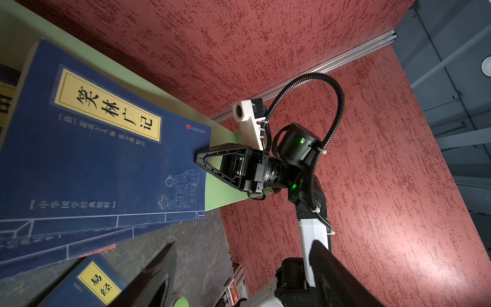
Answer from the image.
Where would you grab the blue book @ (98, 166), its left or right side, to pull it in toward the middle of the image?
right
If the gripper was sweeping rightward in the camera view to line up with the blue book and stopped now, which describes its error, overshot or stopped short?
overshot
